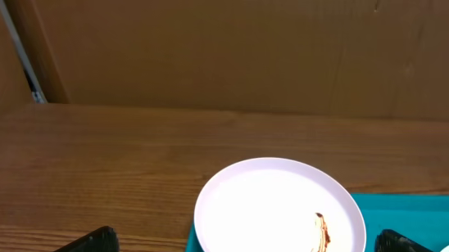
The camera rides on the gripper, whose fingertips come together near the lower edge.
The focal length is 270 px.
The white plate at pixel <263, 199> right of the gripper?
=> Yes
The tray at pixel <439, 220> right of the gripper?
=> Yes
Still short of the tray at pixel <439, 220> after the jaws advance 0.5 meters straight ahead?
=> No
